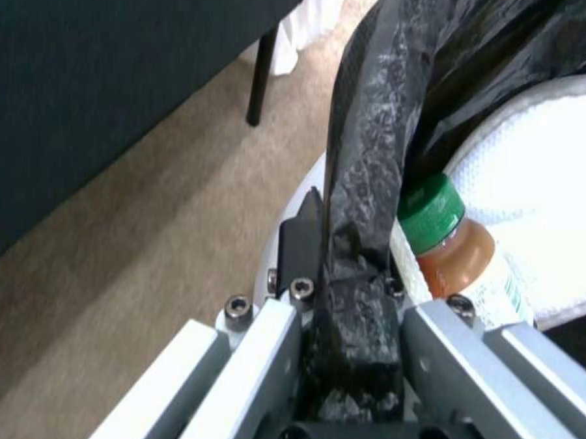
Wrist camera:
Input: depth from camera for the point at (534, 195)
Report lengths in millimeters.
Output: ~189 mm.
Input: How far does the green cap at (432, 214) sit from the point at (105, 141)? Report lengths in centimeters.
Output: ~24.5 cm.
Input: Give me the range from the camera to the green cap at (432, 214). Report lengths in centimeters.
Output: ~16.7 cm.
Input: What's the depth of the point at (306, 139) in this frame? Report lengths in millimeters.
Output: ~602 mm.
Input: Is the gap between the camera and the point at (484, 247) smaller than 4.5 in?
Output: No.
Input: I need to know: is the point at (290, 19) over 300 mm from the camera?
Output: Yes.
